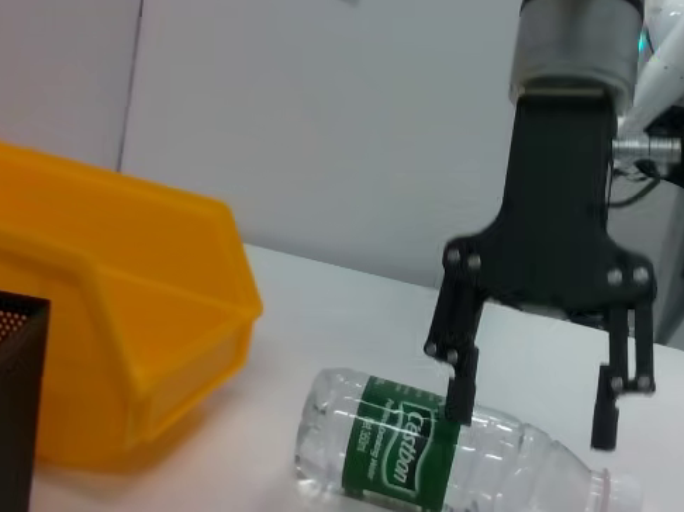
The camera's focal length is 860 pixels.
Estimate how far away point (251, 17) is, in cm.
84.6
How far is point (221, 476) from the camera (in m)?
0.46
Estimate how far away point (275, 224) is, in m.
0.88
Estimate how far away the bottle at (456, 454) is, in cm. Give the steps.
True size ≈ 18.4 cm
Edge pixels: (300, 426), (638, 487)
Size in the image = √((638 − 300)² + (487 − 426)²) = 343 px
Depth = focal length × true size ÷ size in the image = 860 × 18.4 ÷ 343 = 46.1 cm
